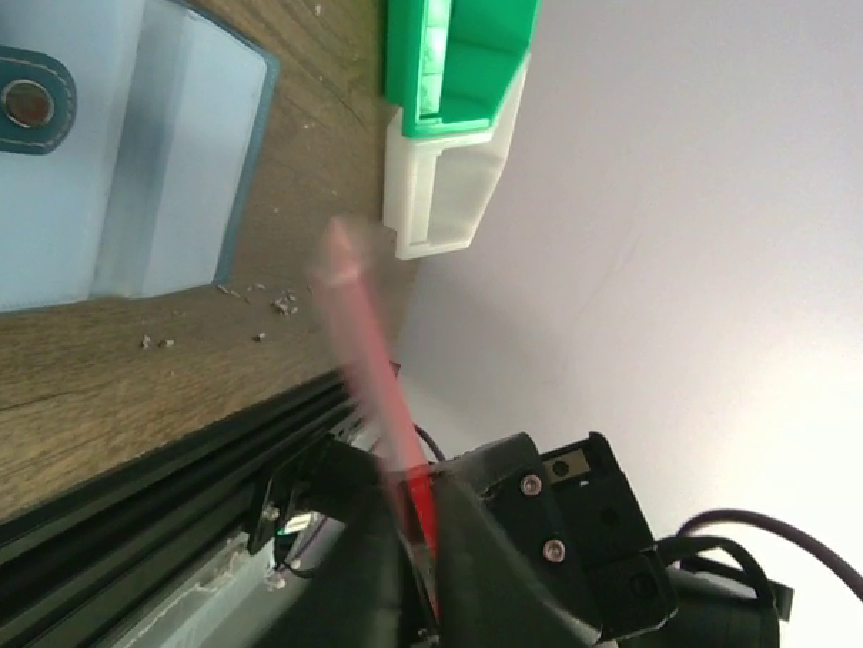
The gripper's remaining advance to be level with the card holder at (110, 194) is 4 in.
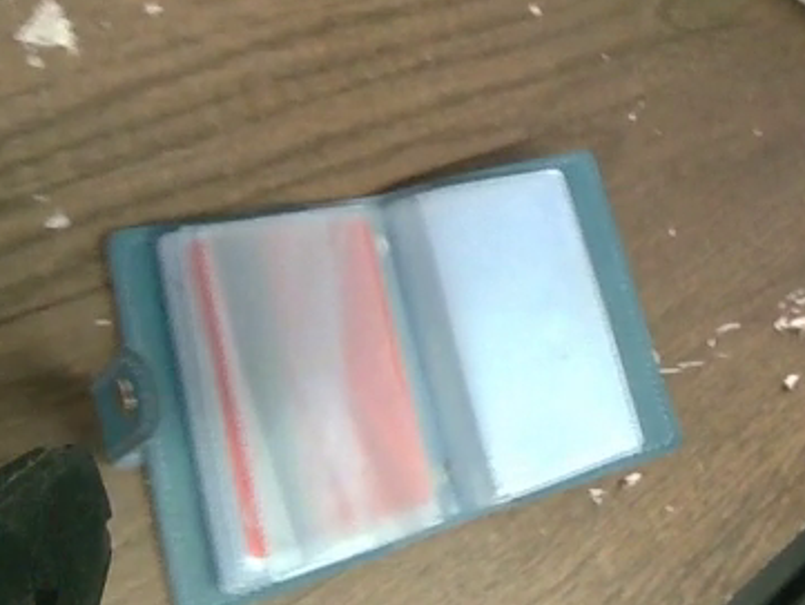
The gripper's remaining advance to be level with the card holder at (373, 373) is 5 in.
